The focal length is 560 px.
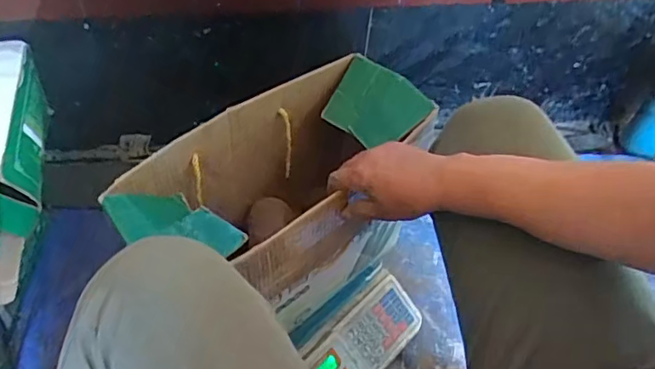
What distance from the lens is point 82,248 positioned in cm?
90.8

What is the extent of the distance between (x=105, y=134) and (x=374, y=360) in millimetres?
569

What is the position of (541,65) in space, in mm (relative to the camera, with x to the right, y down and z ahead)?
(386, -214, 1006)

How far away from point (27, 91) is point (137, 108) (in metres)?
0.193

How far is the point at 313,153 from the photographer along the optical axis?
717mm

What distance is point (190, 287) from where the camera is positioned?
37.8 cm

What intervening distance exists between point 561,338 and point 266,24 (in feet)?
1.953

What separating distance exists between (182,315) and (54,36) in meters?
0.582

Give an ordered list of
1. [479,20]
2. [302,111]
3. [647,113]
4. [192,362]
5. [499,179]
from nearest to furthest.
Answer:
[192,362] < [499,179] < [302,111] < [479,20] < [647,113]

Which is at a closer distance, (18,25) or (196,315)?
(196,315)

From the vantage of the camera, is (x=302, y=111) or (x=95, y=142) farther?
(x=95, y=142)

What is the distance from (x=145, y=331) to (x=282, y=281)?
0.223 m

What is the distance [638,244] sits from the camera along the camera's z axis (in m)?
0.392

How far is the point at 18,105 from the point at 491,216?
1.987ft

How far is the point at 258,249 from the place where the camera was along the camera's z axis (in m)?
0.493

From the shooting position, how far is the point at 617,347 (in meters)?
0.433

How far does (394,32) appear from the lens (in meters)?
0.894

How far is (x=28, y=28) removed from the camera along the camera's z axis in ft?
2.480

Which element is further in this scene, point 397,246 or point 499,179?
point 397,246

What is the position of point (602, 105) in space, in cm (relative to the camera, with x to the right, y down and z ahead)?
(53.7, -15.3, 108.7)

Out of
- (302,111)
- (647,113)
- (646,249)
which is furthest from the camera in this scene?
(647,113)

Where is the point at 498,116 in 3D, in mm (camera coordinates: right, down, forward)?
(159, -64, 521)

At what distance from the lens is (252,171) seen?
697 mm
